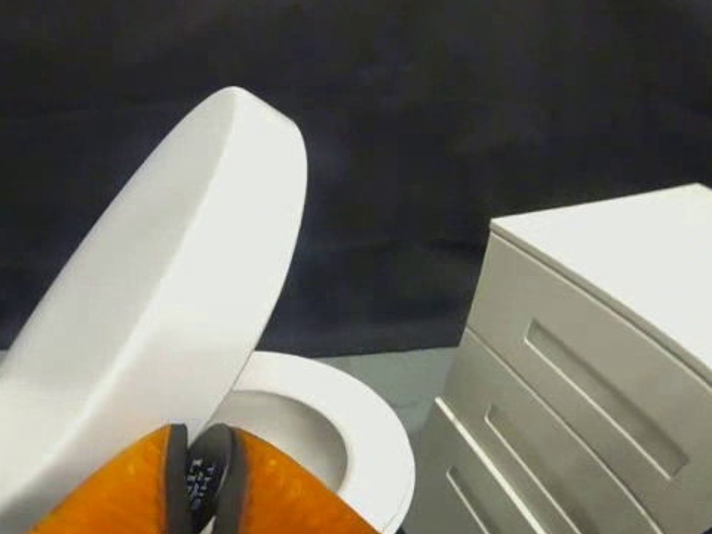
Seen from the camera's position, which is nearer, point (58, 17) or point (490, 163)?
point (58, 17)

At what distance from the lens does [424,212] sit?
51.48 inches

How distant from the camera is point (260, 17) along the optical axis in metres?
0.896

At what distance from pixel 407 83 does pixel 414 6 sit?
224mm

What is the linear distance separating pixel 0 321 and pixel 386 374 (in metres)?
1.173

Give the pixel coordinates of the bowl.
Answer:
(325, 424)

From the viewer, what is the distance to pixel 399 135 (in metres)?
1.161

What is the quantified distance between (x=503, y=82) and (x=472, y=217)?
44.0 centimetres

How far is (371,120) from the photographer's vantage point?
111.9 cm

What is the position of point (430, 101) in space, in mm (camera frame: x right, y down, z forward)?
(213, -460, 1134)

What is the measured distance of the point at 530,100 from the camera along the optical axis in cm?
120.5

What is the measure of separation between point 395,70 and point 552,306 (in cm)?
84.5

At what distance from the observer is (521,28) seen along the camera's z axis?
1086mm

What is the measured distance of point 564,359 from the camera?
435mm

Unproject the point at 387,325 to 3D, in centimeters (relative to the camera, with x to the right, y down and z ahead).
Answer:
(10.7, 20.8, 149.5)

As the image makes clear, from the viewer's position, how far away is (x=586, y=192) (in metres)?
1.416

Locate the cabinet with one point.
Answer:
(613, 380)

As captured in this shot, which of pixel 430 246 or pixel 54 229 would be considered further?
pixel 430 246

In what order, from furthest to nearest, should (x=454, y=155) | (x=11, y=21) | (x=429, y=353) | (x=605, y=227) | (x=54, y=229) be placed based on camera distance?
1. (x=429, y=353)
2. (x=454, y=155)
3. (x=54, y=229)
4. (x=11, y=21)
5. (x=605, y=227)

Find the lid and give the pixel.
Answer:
[155, 306]
